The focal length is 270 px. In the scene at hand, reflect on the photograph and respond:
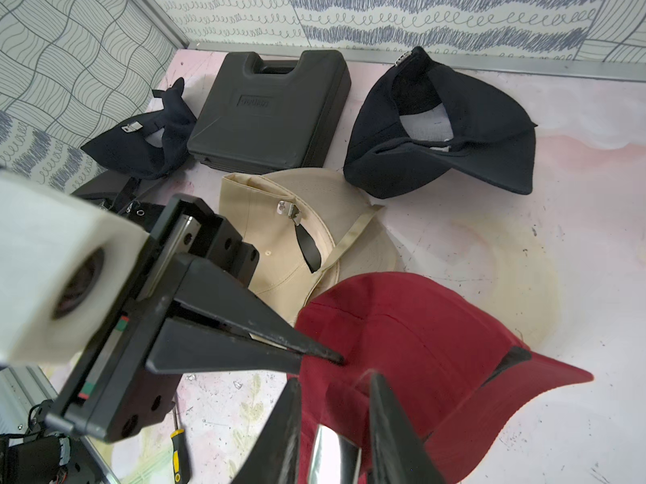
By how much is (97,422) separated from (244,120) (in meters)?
0.392

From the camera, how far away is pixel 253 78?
1.411ft

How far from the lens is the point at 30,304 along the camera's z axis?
0.055 m

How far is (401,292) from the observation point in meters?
0.139

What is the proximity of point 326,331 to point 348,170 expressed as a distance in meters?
0.241

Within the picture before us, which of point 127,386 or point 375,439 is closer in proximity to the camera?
point 375,439

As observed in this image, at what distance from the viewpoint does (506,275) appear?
0.292m

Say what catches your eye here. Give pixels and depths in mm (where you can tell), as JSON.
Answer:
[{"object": "black cap", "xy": [450, 138]}, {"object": "silver buckle", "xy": [333, 453], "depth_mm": 89}]

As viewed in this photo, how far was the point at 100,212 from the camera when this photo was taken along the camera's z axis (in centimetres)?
6.3

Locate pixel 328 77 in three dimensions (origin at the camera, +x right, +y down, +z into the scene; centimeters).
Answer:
(0.9, -21.5, 37.4)

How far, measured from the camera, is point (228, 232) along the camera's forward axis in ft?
0.529

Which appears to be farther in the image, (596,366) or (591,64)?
(591,64)

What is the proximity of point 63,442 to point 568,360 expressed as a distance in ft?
2.312

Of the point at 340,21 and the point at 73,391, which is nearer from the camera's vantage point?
the point at 73,391

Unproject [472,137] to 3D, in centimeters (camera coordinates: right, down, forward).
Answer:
(16.6, -10.9, 29.5)

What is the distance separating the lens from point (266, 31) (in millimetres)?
535

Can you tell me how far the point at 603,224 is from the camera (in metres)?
0.270

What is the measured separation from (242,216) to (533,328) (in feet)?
1.107
